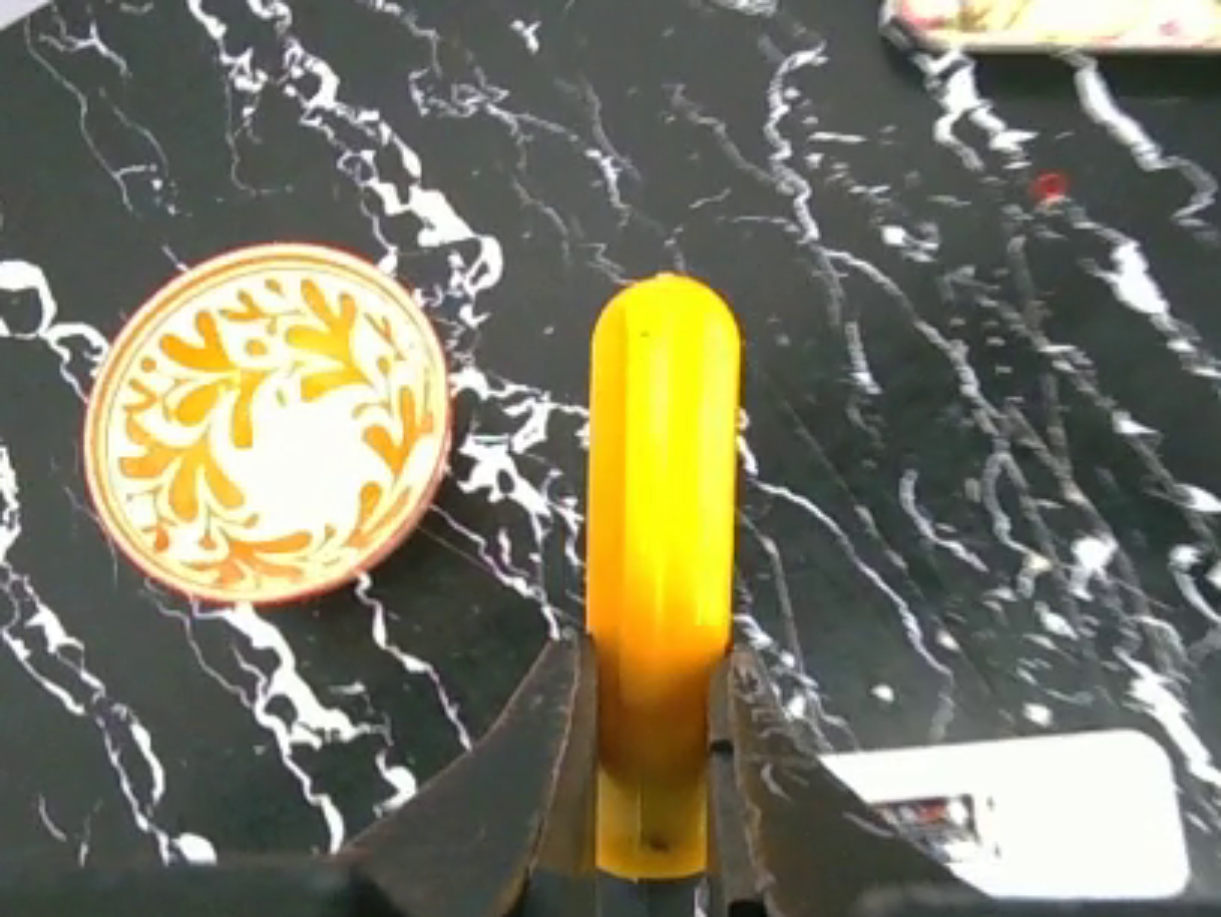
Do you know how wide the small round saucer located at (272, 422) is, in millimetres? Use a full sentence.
The real-world width of the small round saucer located at (272, 422) is close to 114 mm.

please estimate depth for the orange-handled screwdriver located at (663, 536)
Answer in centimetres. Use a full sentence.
In camera coordinates, the orange-handled screwdriver located at (663, 536) has a depth of 13.9 cm.

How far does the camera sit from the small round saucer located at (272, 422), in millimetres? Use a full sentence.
From the viewpoint of this photo, the small round saucer located at (272, 422) is 399 mm away.

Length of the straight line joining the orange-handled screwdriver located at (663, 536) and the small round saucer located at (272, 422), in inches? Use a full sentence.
The segment joining the orange-handled screwdriver located at (663, 536) and the small round saucer located at (272, 422) has a length of 11.6 in.

